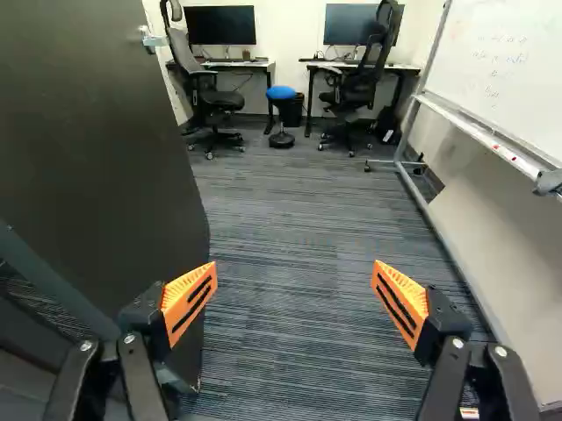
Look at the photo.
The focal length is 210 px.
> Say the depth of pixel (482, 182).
Roughly 114.3 centimetres from the viewpoint.
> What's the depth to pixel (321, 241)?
It's roughly 136.8 centimetres from the lens.
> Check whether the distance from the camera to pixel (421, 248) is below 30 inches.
Nope.
